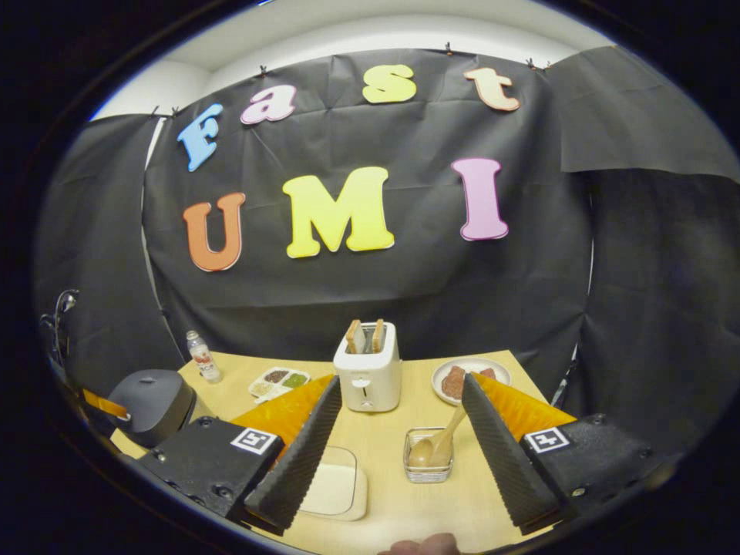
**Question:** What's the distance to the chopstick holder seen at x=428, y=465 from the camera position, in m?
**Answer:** 0.257

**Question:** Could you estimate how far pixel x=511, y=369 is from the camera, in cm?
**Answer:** 53.4

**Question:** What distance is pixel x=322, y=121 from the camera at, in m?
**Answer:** 0.722

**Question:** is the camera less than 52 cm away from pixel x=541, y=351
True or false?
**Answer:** False.

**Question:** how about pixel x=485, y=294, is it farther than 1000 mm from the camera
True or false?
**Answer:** False.

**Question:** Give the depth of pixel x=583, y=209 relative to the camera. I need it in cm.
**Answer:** 63.9

